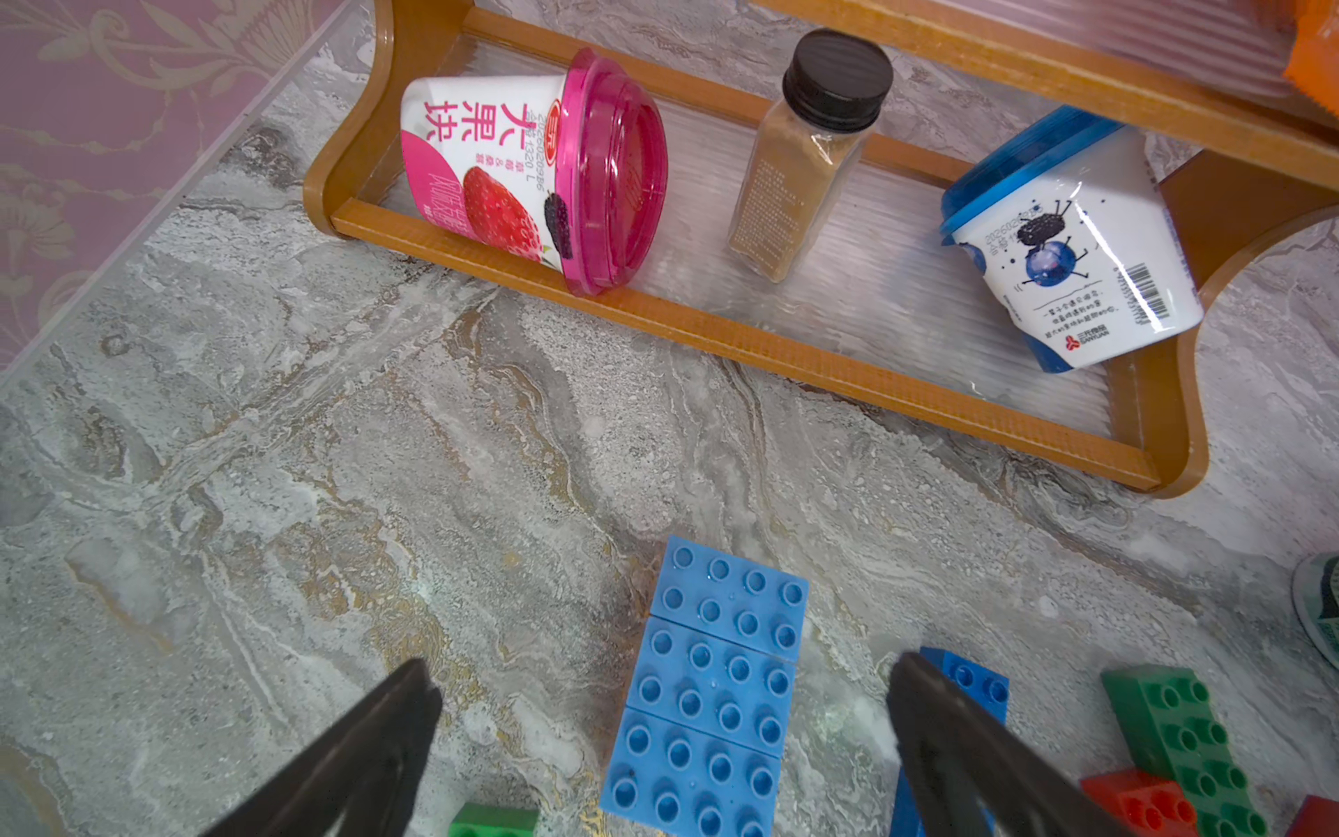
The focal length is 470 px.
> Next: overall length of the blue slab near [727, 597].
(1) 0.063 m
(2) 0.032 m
(1) 0.063 m
